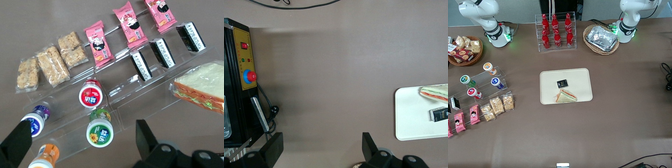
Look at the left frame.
the red-lidded bottle at (90, 93) or the blue-lidded bottle at (34, 123) closer to fingers
Answer: The red-lidded bottle
gap between jaw tips and the green-ringed label at (100, 131)? [cm] Roughly is fine.
Answer: Approx. 22 centimeters
is the orange-lidded bottle at (42, 163) more right than the gripper fingers
Answer: No
Tool tip moves 50 centimeters along its heading. Still short of the orange-lidded bottle at (42, 163) afterwards?
Answer: No
To center the gripper's aim on the orange-lidded bottle at (42, 163), which vertical direction in the camera picture?
Answer: Down
